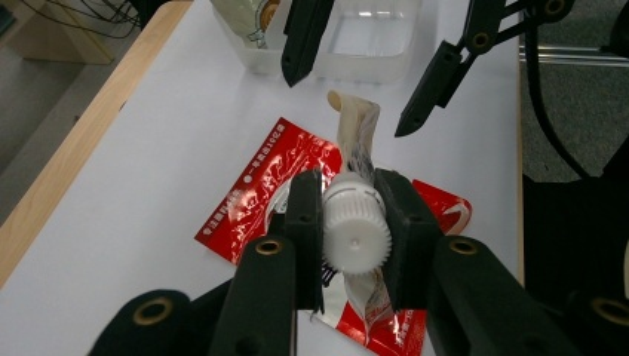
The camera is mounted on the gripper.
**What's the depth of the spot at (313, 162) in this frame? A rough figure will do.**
0.34 m

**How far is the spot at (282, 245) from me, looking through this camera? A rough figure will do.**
0.07 m

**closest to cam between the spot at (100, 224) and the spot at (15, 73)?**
The spot at (100, 224)

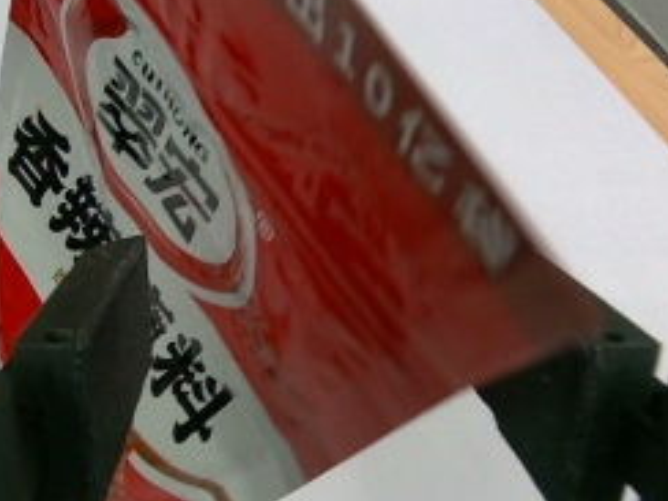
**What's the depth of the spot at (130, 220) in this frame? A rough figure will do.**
0.15 m

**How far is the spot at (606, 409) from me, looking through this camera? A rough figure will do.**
0.08 m

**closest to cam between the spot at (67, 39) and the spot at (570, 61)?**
The spot at (67, 39)

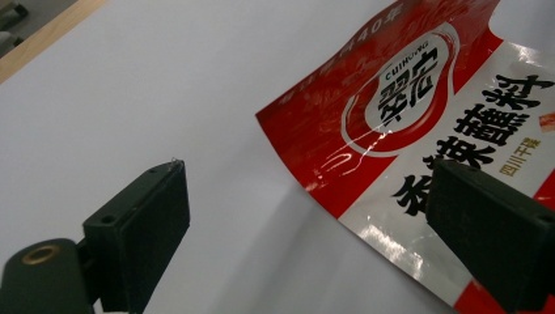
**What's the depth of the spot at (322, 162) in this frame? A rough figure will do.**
0.16 m

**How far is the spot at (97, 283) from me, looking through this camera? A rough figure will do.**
0.06 m

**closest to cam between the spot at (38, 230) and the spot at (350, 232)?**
The spot at (350, 232)

